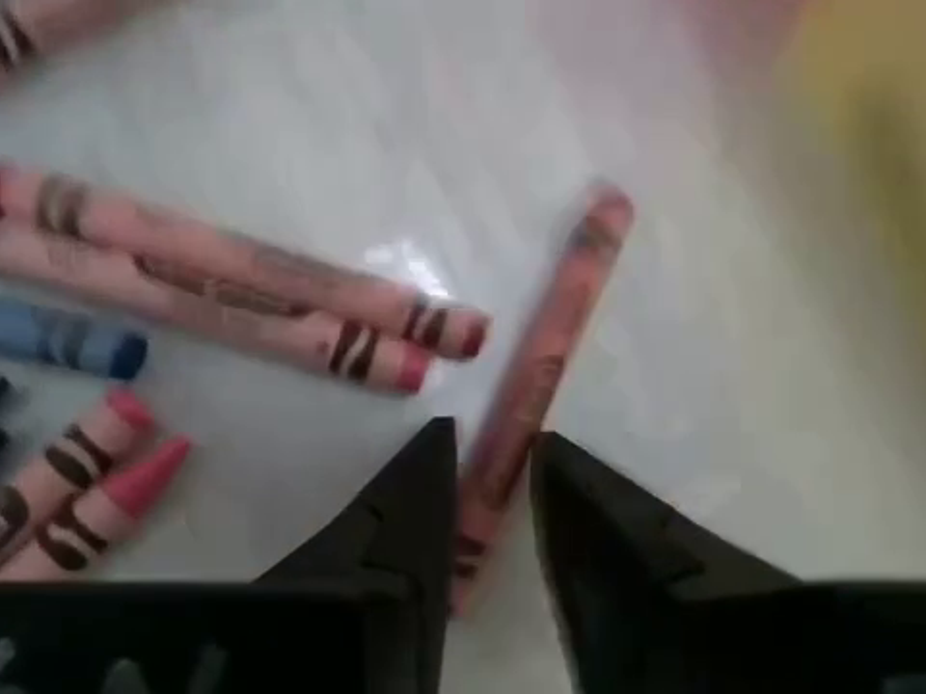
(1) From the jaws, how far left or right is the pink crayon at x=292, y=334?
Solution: Left 3.4 centimeters
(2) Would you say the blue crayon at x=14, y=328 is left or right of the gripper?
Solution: Left
